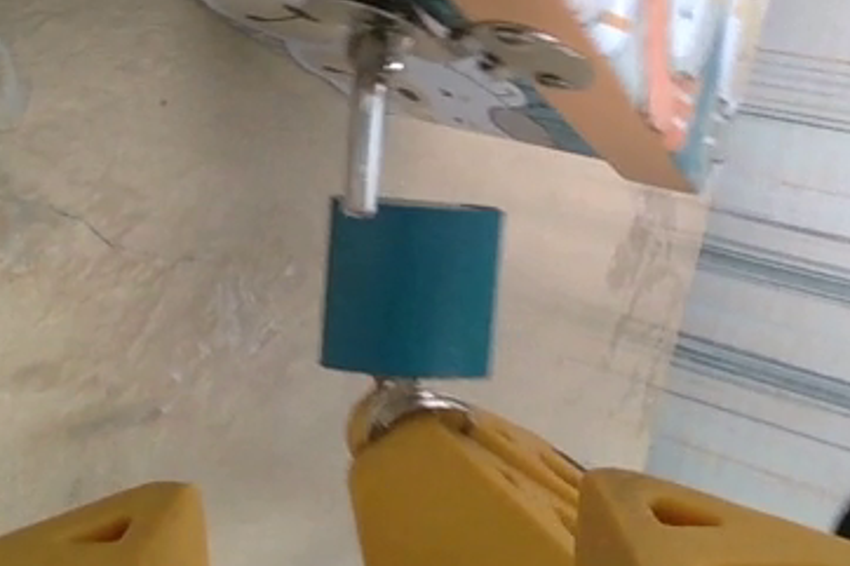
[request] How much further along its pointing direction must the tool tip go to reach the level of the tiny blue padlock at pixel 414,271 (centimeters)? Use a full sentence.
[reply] The forward offset of the tiny blue padlock at pixel 414,271 from the gripper's fingertips along the gripper's pointing direction is 3.8 cm.
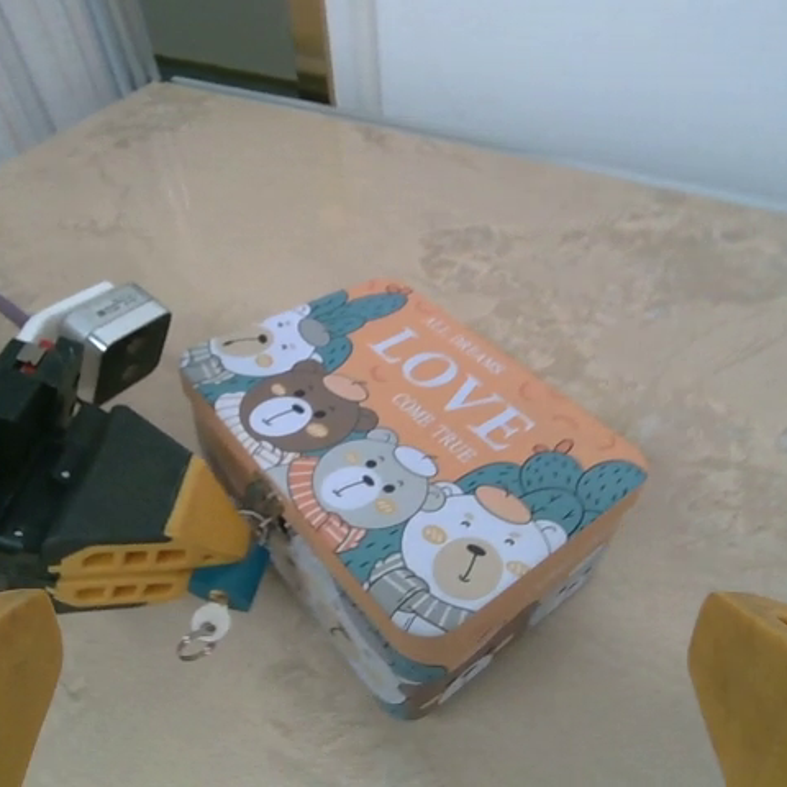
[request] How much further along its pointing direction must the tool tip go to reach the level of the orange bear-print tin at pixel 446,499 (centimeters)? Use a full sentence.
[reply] The forward offset of the orange bear-print tin at pixel 446,499 from the gripper's fingertips along the gripper's pointing direction is 13.3 cm.
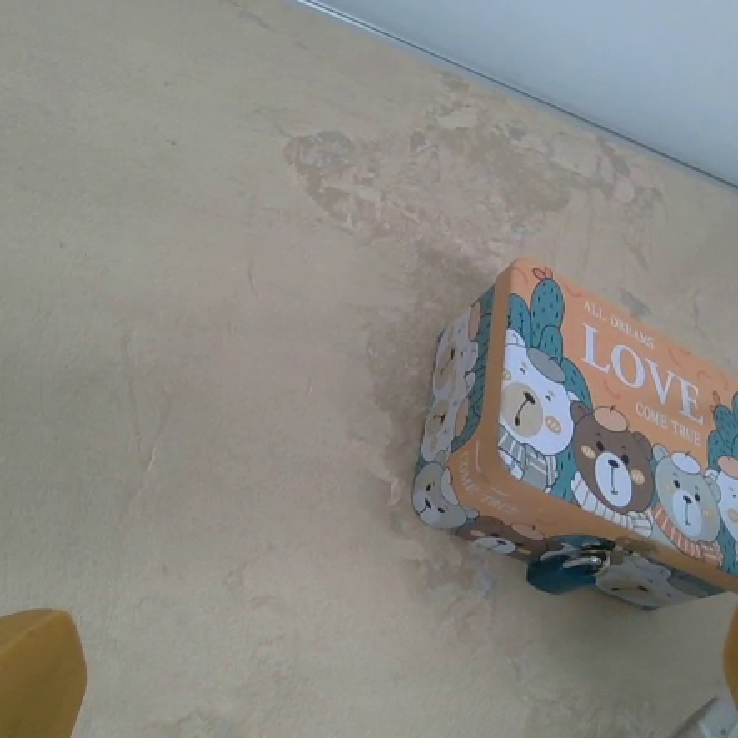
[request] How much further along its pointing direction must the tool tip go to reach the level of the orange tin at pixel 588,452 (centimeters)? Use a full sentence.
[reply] The forward offset of the orange tin at pixel 588,452 from the gripper's fingertips along the gripper's pointing direction is 18.2 cm.
